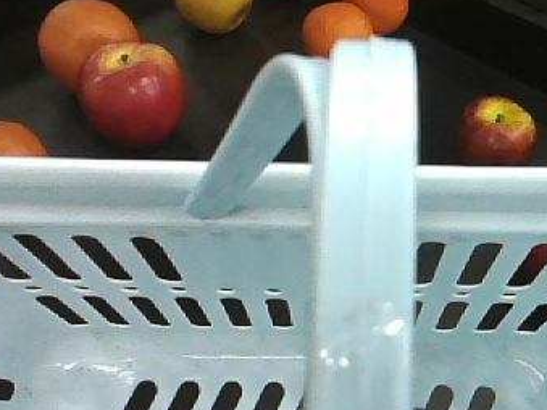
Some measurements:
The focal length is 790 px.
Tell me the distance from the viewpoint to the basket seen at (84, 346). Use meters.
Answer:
0.332
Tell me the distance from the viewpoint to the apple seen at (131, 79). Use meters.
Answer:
0.681
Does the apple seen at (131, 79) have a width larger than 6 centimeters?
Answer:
yes
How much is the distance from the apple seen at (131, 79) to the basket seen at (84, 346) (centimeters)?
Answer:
40.7
